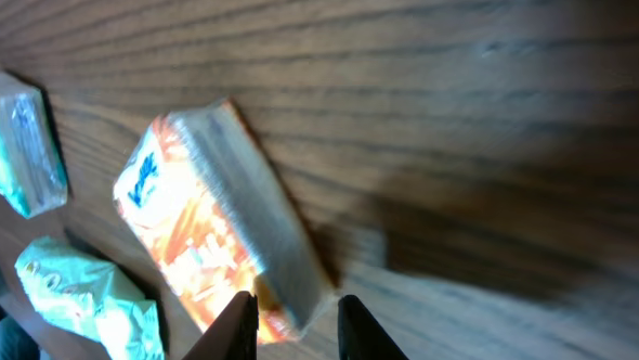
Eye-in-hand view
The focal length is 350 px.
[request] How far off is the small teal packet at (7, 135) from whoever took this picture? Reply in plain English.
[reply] Approximately 18.1cm.
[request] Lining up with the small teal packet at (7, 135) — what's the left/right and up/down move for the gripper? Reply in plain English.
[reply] Slide 15.6cm left and 1.8cm up.
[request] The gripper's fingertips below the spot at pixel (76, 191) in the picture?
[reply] Yes.
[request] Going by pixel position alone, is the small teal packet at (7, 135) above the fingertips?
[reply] Yes.
